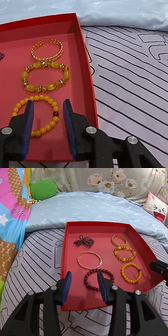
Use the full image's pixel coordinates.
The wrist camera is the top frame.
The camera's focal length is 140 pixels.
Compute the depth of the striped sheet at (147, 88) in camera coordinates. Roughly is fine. 0.20 m.
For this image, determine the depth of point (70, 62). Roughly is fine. 0.23 m.
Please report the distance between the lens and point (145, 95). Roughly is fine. 0.20 m.
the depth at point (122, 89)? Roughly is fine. 0.20 m.
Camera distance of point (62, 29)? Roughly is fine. 0.26 m.
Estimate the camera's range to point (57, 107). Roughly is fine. 0.18 m.
